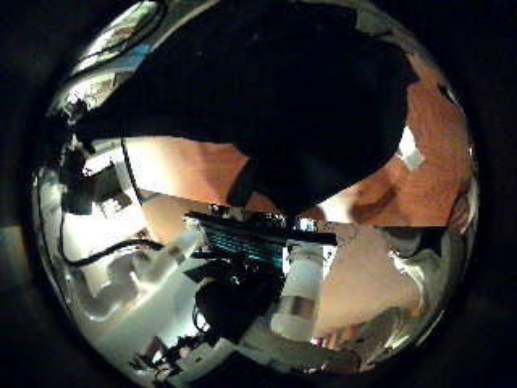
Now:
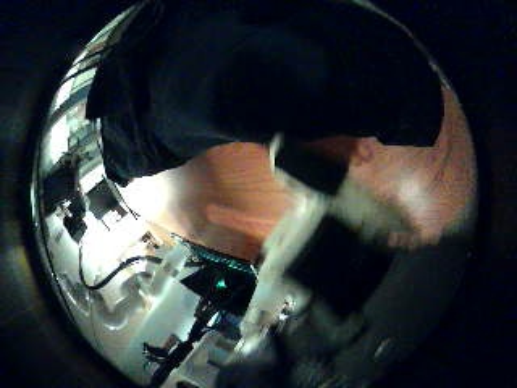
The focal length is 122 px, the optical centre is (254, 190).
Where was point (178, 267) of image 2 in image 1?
[185, 254]
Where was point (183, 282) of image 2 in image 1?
[186, 273]
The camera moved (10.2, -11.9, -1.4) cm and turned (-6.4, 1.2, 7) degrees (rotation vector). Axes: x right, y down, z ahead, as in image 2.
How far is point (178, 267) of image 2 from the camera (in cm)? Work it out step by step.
Same point in image 1: (185, 254)
Lens distortion: too large to triangulate
Depth ≈ 43.8 cm
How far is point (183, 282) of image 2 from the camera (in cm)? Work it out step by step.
Same point in image 1: (186, 273)
Lens distortion: too large to triangulate
Depth ≈ 44.7 cm
